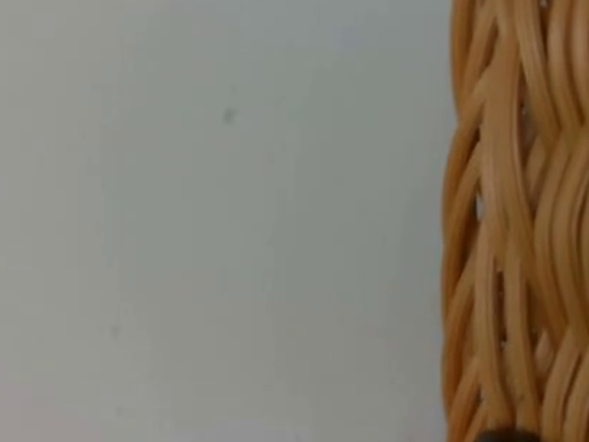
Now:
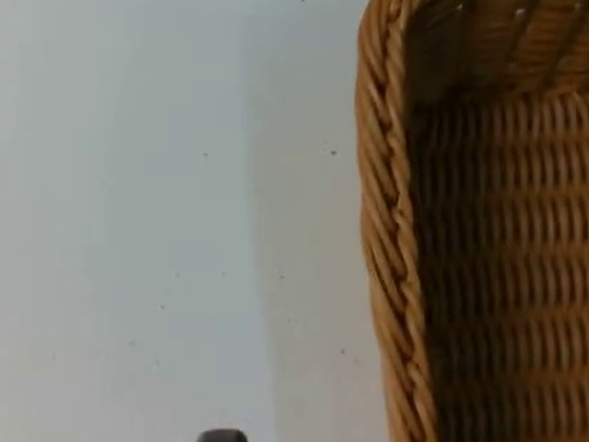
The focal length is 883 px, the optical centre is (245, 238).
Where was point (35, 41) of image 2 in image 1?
out of view
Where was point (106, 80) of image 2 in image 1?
out of view
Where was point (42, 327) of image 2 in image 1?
out of view
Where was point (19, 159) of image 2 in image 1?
out of view
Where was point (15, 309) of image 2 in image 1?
out of view
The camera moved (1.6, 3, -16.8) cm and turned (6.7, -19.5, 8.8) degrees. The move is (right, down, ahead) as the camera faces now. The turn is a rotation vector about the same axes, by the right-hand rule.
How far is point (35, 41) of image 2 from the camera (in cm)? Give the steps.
In image 1: out of view, so can't triangulate
Depth ~ 33.4 cm
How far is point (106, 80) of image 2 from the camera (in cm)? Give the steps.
In image 1: out of view, so can't triangulate
Depth ~ 33.8 cm
